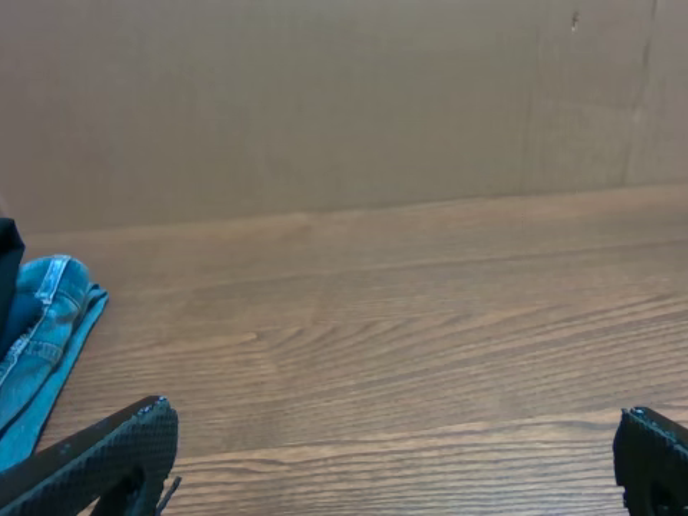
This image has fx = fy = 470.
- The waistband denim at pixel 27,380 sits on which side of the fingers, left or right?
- Left.
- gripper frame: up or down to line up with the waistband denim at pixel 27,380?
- Down.
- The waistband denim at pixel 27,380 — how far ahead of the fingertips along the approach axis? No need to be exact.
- Approximately 18 cm.
